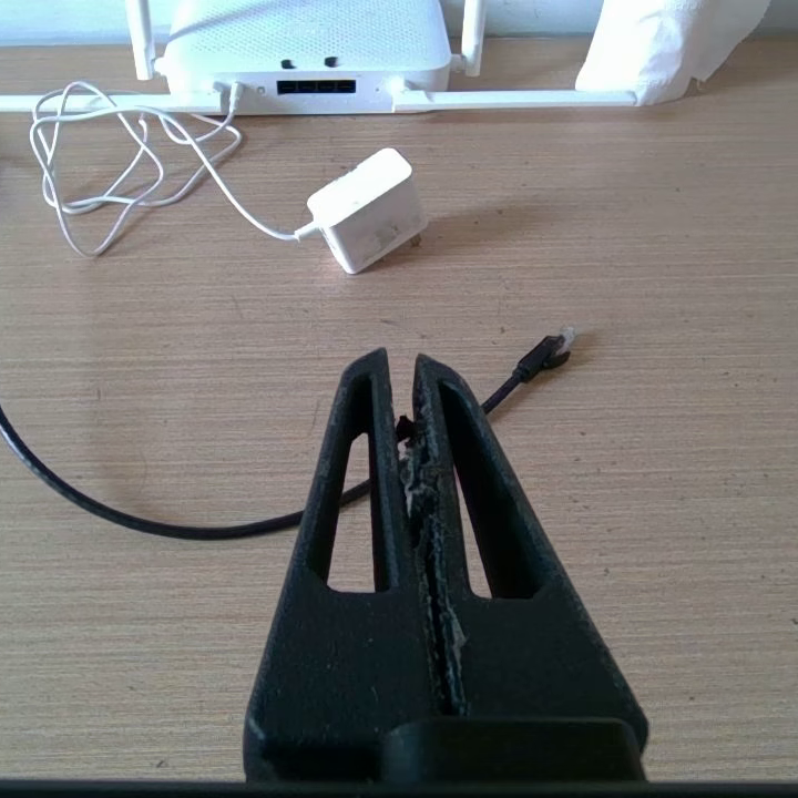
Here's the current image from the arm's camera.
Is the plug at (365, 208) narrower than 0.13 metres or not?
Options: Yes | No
Yes
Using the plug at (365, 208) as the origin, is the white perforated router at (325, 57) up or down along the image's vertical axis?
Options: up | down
up
